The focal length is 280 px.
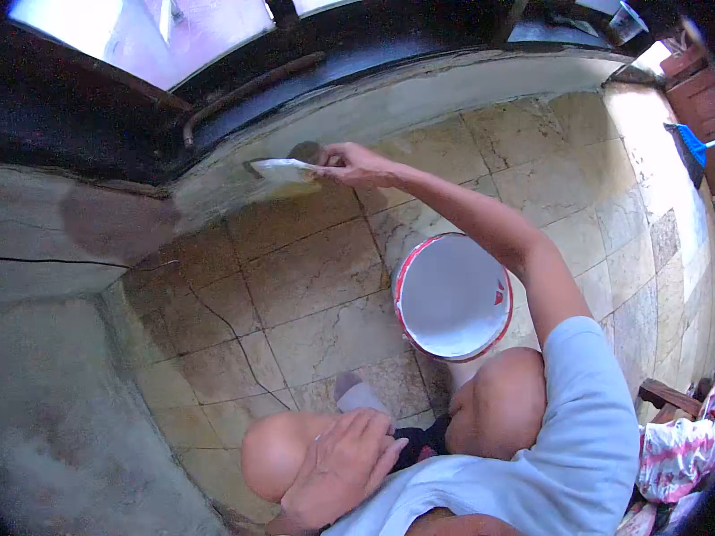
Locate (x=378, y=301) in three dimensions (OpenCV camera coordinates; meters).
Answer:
(0.043, 0.068, 0.565)

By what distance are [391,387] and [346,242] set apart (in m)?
0.329

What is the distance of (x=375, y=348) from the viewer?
0.566 metres

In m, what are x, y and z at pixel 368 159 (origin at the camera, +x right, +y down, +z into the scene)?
(0.016, -0.148, 0.353)

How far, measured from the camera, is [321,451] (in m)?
0.210

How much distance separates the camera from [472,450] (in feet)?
0.664

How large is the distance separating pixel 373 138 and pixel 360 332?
39.4 centimetres

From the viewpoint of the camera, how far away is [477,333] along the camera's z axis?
0.425 metres

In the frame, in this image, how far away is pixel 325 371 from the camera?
573 millimetres

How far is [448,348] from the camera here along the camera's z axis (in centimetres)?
38.6

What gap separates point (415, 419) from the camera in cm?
55.6

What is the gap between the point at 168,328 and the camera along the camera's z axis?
576mm

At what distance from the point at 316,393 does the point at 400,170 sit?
49.6 centimetres

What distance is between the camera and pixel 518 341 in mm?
372

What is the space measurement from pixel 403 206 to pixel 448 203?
23.1 cm

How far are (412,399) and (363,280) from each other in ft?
0.957

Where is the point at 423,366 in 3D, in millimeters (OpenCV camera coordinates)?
(146, 214, 560)
